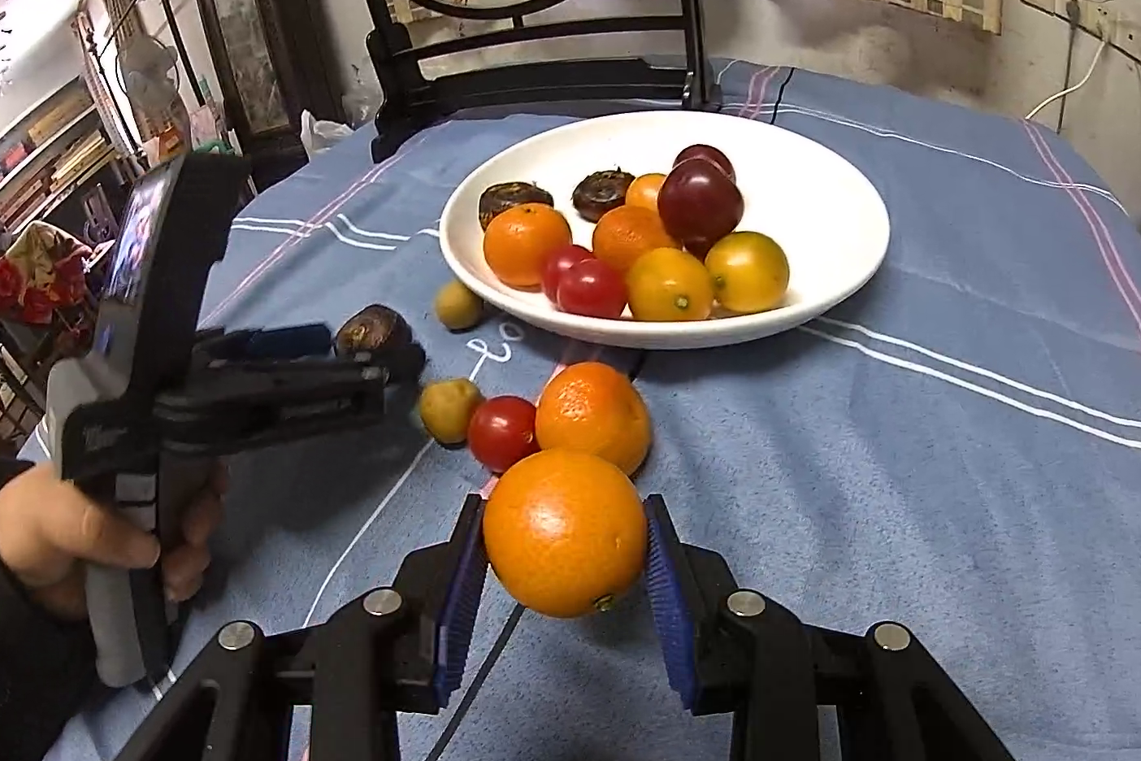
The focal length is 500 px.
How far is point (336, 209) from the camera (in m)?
0.410
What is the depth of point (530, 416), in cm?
18.4
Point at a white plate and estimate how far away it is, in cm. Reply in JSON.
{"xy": [804, 193], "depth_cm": 27.5}
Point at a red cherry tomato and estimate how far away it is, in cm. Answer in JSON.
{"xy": [592, 289], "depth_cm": 19.7}
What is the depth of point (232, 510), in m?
0.200
